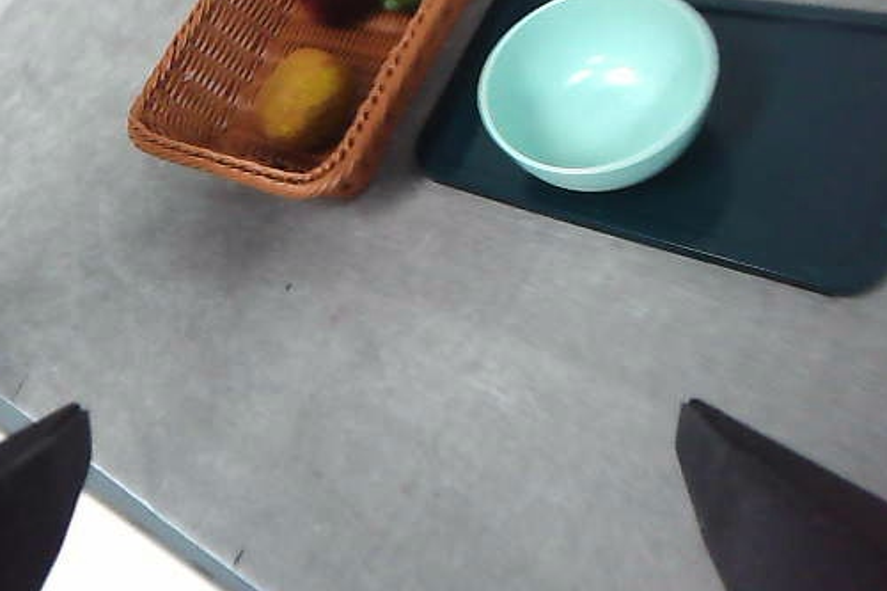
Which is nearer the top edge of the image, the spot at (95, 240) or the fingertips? The spot at (95, 240) is nearer the top of the image than the fingertips.
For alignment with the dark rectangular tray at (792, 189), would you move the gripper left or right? The lateral correction needed for the dark rectangular tray at (792, 189) is to the right.
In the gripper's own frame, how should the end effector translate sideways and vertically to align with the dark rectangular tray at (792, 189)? In the gripper's own frame, pointing the fingers straight at the dark rectangular tray at (792, 189) calls for a shift of 8.1 in right and 2.1 in down.
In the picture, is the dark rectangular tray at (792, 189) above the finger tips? Yes.
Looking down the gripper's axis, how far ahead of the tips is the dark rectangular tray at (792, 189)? To be level with the dark rectangular tray at (792, 189), the gripper must still advance 11.2 in.
